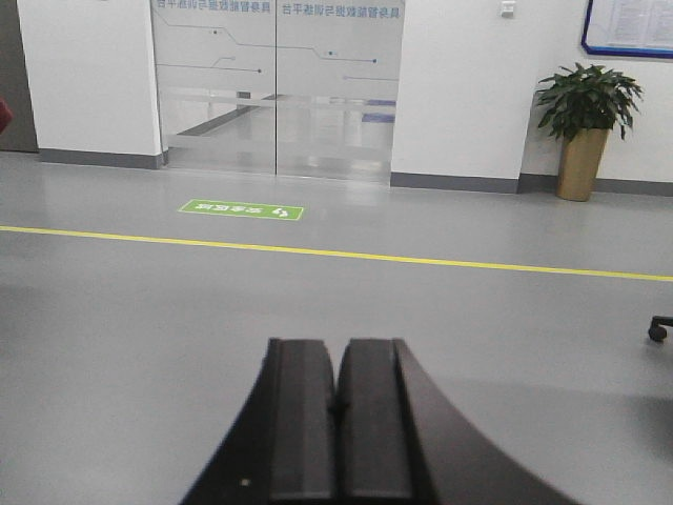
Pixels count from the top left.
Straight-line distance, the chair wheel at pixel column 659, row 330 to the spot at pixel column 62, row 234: 2.83 meters.
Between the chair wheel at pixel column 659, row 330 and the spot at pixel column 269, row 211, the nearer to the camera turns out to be the chair wheel at pixel column 659, row 330.
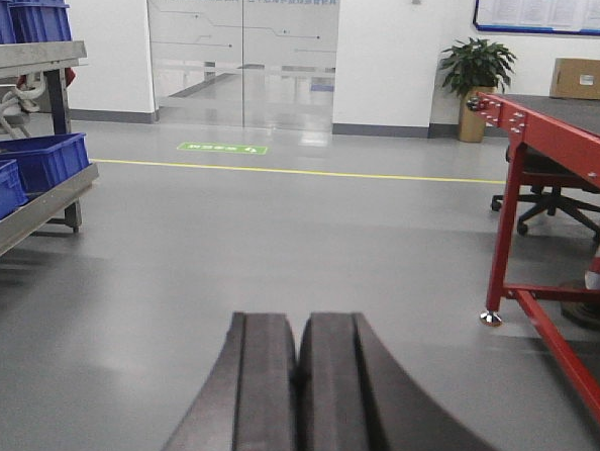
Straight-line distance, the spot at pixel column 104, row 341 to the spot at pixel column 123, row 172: 2.11 meters.
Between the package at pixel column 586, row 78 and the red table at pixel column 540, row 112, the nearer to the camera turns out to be the red table.
